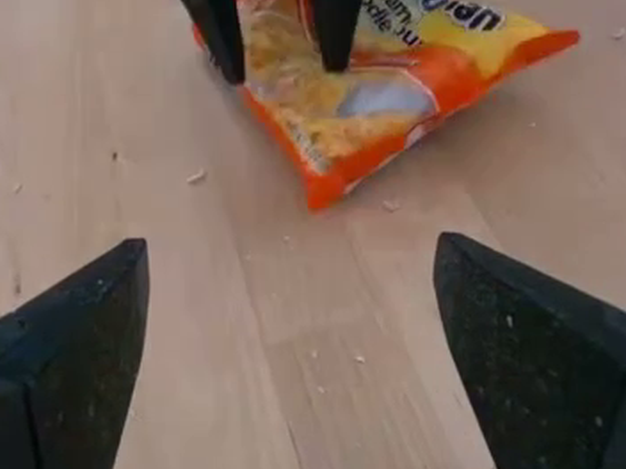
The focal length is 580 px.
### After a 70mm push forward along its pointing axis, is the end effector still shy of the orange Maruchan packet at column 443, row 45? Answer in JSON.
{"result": true}

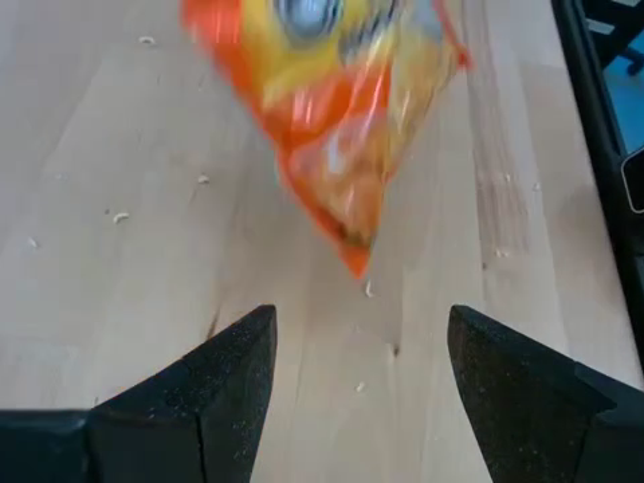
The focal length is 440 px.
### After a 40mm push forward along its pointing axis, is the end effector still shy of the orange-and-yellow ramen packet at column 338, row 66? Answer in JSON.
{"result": true}

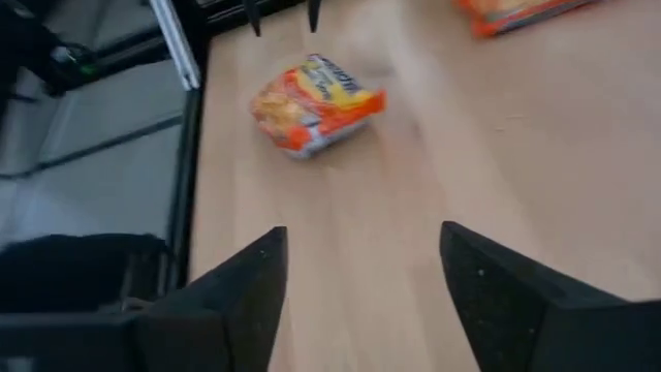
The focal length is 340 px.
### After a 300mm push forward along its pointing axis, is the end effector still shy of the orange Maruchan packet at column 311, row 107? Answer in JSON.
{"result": false}

